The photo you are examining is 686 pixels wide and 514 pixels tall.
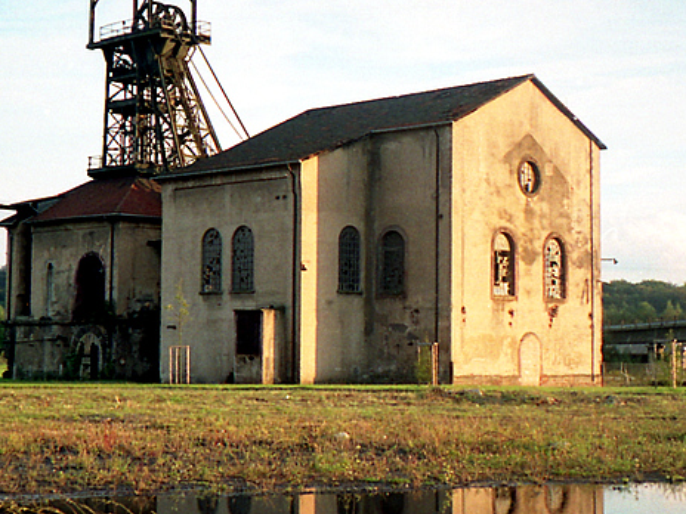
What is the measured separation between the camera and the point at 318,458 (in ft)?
48.3

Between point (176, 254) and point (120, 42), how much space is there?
55.5ft

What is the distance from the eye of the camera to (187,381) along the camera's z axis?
1574 inches

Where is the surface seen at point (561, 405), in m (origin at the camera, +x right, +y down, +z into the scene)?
(5.03, 3.43, 25.45)

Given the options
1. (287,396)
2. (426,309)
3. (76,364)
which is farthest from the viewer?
(76,364)

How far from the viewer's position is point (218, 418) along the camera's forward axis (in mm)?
20152

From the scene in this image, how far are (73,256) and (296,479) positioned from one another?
35.7 m

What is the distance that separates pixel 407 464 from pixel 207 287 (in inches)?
1081

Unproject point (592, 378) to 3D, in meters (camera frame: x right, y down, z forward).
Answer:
(9.87, 4.83, 43.75)

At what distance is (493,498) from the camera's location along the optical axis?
12363mm

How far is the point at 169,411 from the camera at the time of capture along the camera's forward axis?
2230cm

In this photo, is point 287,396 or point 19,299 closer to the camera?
point 287,396

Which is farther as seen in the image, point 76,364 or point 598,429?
point 76,364

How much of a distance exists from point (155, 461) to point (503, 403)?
44.3 ft

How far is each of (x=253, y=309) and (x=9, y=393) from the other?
11.0 m

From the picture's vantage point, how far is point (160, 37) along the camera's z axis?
53.5m

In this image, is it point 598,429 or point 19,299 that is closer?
point 598,429

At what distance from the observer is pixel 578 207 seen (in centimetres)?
4451

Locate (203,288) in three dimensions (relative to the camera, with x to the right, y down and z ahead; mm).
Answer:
(-5289, 1202, 41424)

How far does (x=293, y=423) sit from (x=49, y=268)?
3116 cm

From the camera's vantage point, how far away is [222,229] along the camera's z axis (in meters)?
40.9

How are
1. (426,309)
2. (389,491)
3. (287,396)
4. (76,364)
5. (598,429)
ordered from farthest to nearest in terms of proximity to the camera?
(76,364) → (426,309) → (287,396) → (598,429) → (389,491)

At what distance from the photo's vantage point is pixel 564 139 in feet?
145
